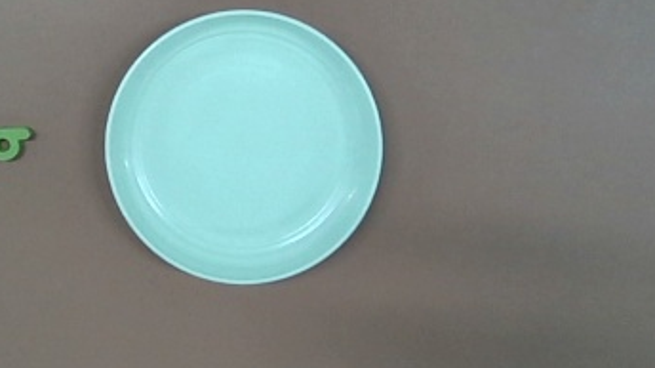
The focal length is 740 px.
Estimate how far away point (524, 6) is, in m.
0.53
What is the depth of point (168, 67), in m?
0.54
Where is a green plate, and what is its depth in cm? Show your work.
Pixel: (242, 136)
Edges: (147, 244), (340, 50)
Apparent span = √((340 - 147)² + (244 - 50)²) = 274 px
Real span ≈ 19.9 cm
Depth = focal length · real span / apparent span = 740 · 19.9 / 274 = 53.7 cm
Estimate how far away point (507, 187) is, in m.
0.55
